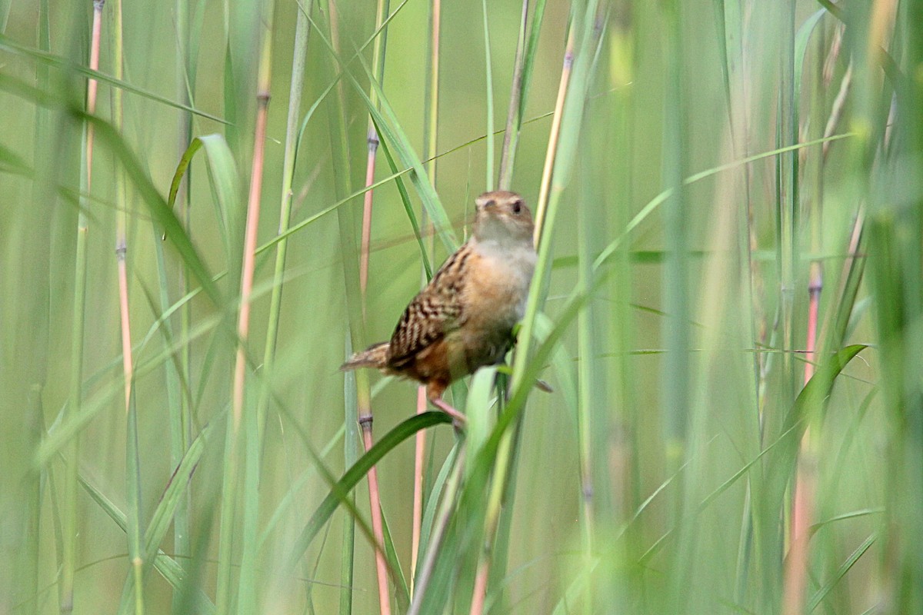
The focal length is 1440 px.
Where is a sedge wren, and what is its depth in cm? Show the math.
Pixel: (463, 304)
Edges: (414, 378), (528, 208)
Apparent size = √((528 − 414)² + (378 − 208)²) = 205 px
Real size ≈ 7.8 cm
Distance from the camera = focal length × real size / apparent size = 1440 × 7.8 / 205 = 54.8 cm
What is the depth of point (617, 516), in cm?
36.3
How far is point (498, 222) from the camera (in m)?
0.54
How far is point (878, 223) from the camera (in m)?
0.37
